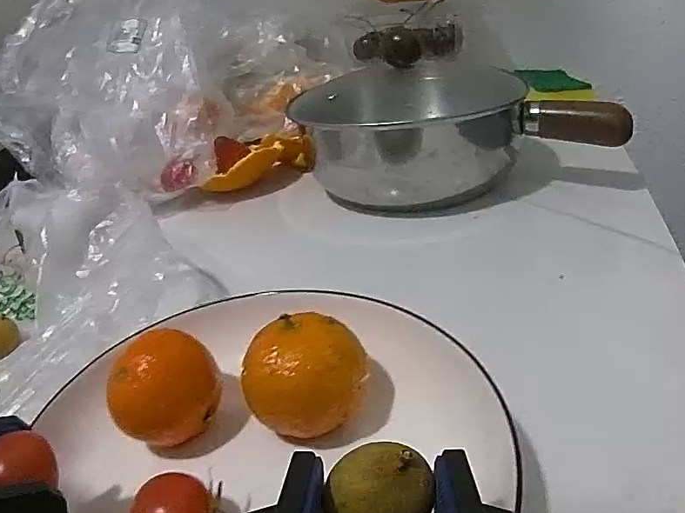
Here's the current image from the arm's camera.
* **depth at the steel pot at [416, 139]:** 29.3 centimetres.
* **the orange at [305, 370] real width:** 4.3 centimetres.
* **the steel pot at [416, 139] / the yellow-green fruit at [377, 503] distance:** 23.5 centimetres.
